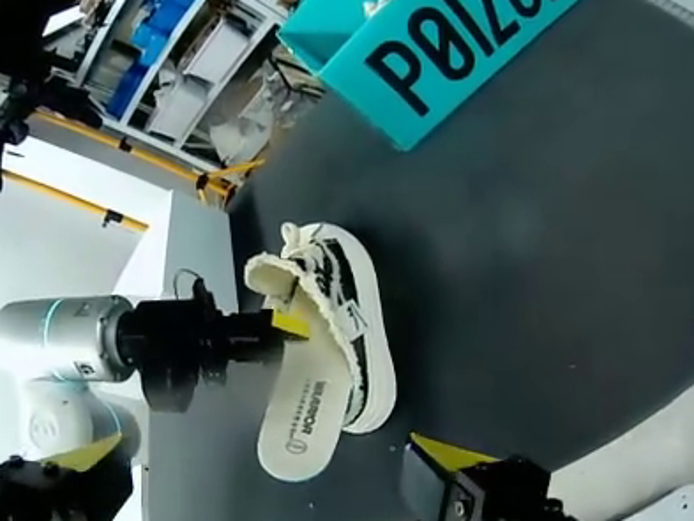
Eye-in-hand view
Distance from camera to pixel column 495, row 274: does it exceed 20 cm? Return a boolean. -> True
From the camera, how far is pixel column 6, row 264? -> 123.6 cm.
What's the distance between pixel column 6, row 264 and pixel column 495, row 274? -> 197.5 cm.
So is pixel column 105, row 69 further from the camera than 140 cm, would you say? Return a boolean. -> True
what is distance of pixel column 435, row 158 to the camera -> 42.2 cm.
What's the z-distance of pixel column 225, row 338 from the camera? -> 34.4 cm.
